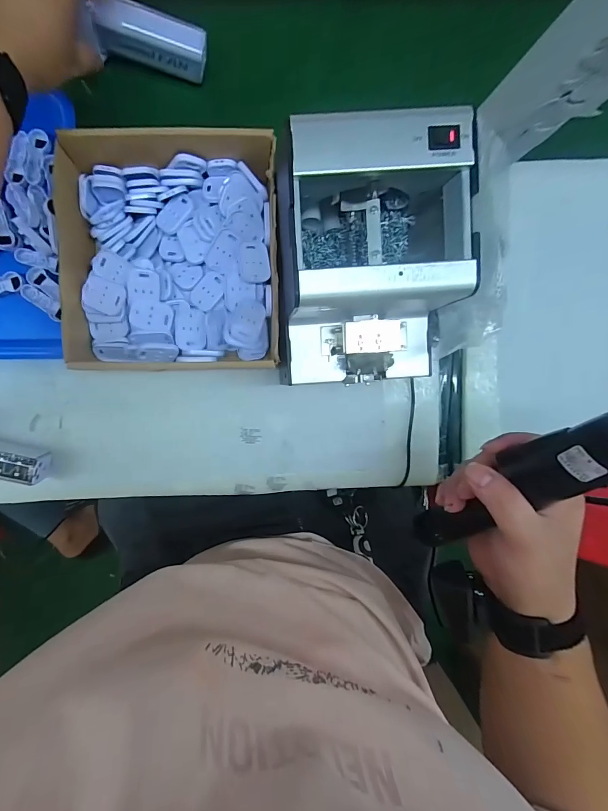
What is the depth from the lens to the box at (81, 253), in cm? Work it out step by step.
Edges: (166, 128), (166, 371)
Actual span across the view ≈ 22.6 cm
Apparent span = 371 - 128 = 243 px
Focal length ≈ 360 px
Distance from the camera = focal length * actual span / apparent span = 360 * 22.6 / 243 = 33.5 cm
